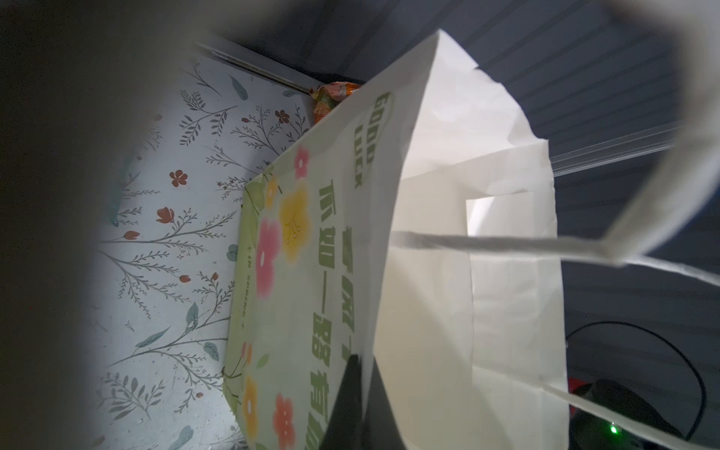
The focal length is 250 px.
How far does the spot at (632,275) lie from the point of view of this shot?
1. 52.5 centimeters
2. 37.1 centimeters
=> 1
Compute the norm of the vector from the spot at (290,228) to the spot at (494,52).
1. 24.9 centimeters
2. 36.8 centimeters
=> 2
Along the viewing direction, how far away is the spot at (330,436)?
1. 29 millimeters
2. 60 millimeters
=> 2
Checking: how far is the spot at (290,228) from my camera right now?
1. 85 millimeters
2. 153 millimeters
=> 2
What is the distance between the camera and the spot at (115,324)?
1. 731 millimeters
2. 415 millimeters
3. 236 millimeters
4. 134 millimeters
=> 3
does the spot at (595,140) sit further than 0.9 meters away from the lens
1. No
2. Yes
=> 1
